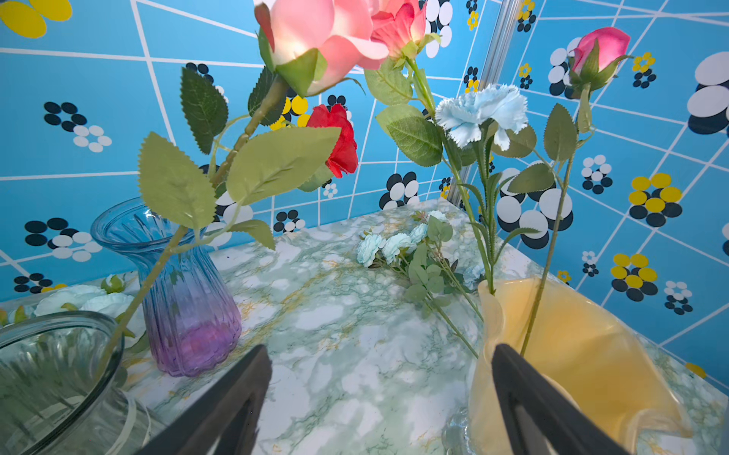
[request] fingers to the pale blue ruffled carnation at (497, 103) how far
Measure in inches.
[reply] 7.3 in.
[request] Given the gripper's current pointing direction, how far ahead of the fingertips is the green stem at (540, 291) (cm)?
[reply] 14.5 cm.
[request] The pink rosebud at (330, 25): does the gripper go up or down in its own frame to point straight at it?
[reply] Up.
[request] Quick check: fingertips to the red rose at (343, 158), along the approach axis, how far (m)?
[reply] 0.213 m.
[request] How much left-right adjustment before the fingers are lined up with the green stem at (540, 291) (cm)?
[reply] 17.4 cm to the right.
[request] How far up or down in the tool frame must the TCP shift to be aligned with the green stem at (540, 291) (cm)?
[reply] 10.4 cm down.
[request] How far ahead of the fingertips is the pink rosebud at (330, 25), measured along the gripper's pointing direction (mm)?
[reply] 68 mm.
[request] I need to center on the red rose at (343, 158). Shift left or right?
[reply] Left.
